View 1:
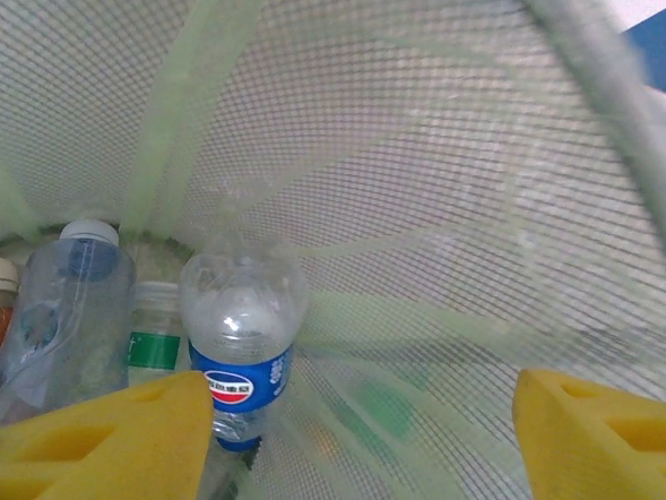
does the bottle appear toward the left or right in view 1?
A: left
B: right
A

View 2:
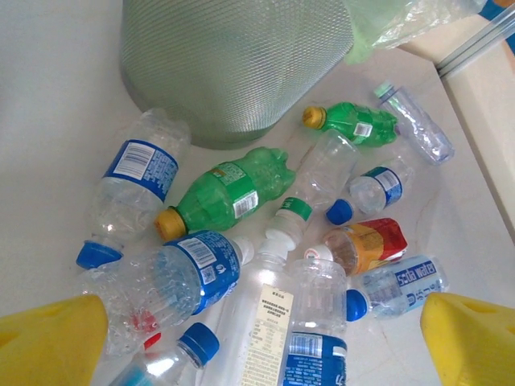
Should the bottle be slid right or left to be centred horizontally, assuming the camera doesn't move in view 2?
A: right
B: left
A

